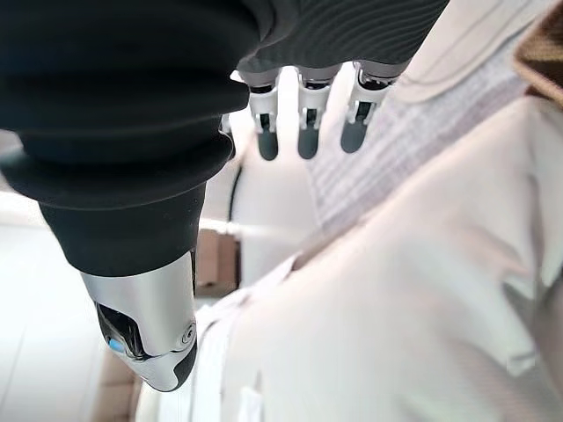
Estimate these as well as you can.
[INFO] measured depth of the spot at pixel <416, 25>: 3.5 inches
[INFO] sensor-to-spot at pixel <248, 327> distance: 23.2 inches
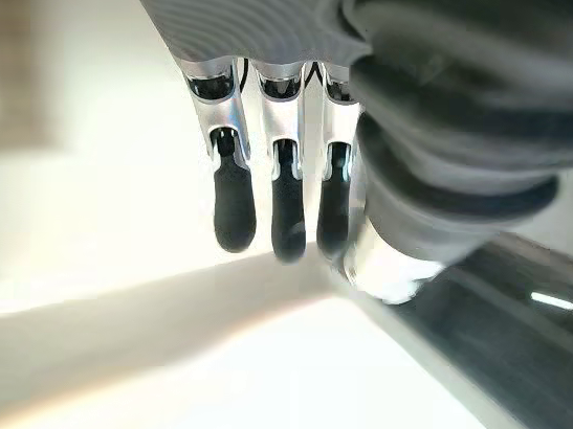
[INFO] measured depth of the spot at pixel <361, 258>: 3.9 inches
[INFO] sensor-to-spot at pixel <413, 209> distance: 2.5 inches
